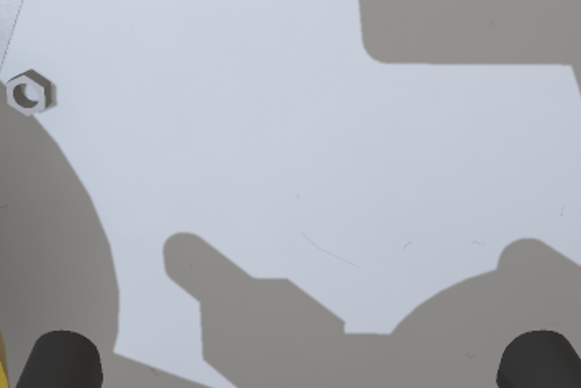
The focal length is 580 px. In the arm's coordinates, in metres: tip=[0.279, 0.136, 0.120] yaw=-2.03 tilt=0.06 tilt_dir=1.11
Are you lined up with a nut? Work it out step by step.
Nut: pixel (22, 100)
Spot straight below the gripper: (295, 215)
Gap right in the picture ~ -0.071 m
Gap up in the picture ~ 0.034 m
Picture right, in the arm's axes = (cos(yaw), sin(yaw)) = (cos(-2.03), sin(-2.03)) = (-0.443, -0.896)
Picture up, in the arm's axes = (-sin(yaw), cos(yaw)) = (0.896, -0.443)
Move = gap right * picture right + gap up * picture up = -0.071 * (-0.443, -0.896) + 0.034 * (0.896, -0.443) = (0.062, 0.049) m
Target = tip + move = (0.279, 0.136) + (0.062, 0.049) = (0.341, 0.185) m
Distance to move = sqrt(0.062**2 + 0.049**2) = 0.079 m
Lined up (within 0.02 m)? 0.079 >= 0.02, so no
